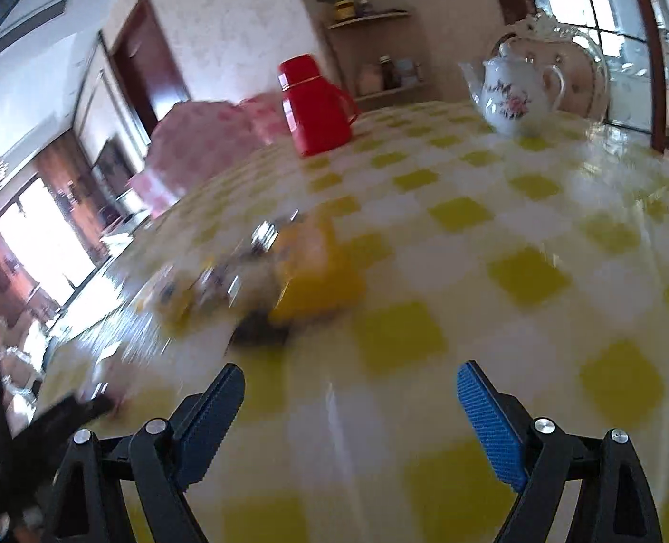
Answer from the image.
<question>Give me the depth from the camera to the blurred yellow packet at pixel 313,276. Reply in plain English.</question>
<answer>The blurred yellow packet at pixel 313,276 sits about 209 mm away.</answer>
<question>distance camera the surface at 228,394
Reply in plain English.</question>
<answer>Its depth is about 94 mm.</answer>
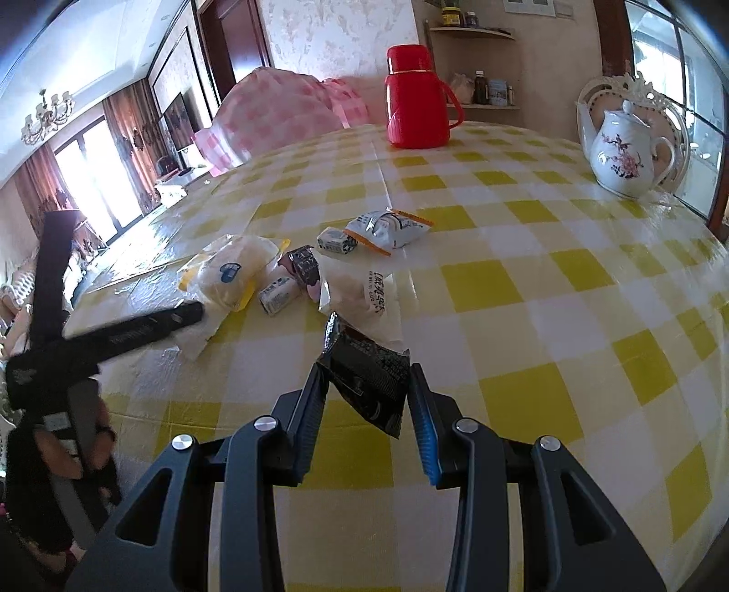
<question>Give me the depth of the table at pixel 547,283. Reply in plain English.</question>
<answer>The table at pixel 547,283 sits about 201 mm away.</answer>
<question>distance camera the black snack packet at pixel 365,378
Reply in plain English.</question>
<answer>Its depth is about 108 mm.</answer>
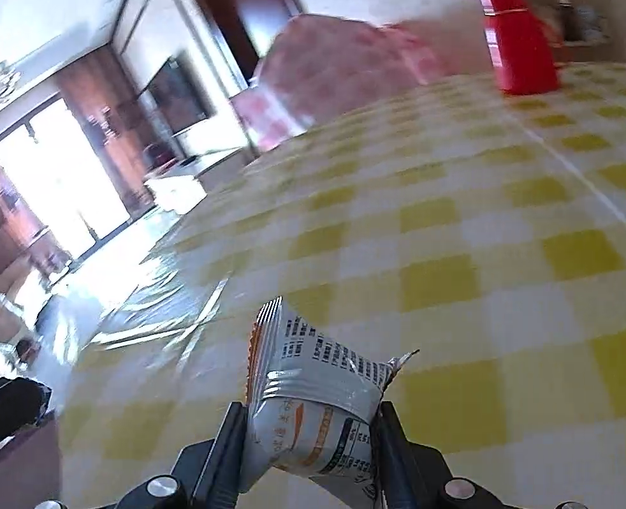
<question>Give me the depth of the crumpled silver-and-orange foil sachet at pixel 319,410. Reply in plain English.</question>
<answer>The crumpled silver-and-orange foil sachet at pixel 319,410 sits about 94 mm away.</answer>
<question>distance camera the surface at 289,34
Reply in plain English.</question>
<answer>Its depth is about 1311 mm.</answer>
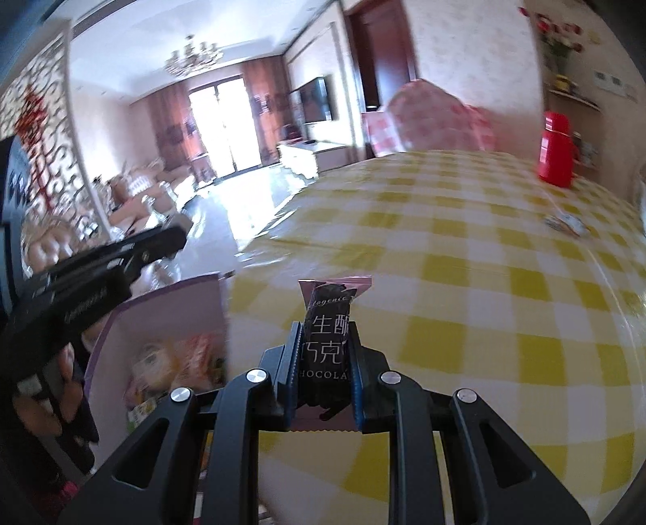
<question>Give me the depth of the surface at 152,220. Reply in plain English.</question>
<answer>The surface at 152,220 sits about 2046 mm away.</answer>
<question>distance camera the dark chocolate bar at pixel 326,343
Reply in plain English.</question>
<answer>Its depth is about 100 mm.</answer>
